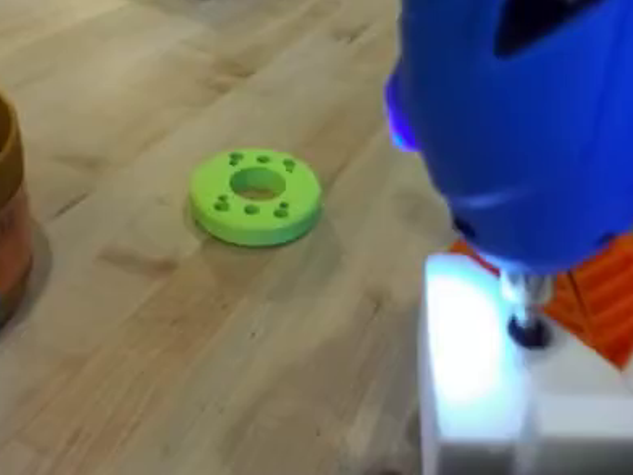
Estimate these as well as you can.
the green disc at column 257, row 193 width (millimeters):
84
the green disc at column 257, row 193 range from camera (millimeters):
423
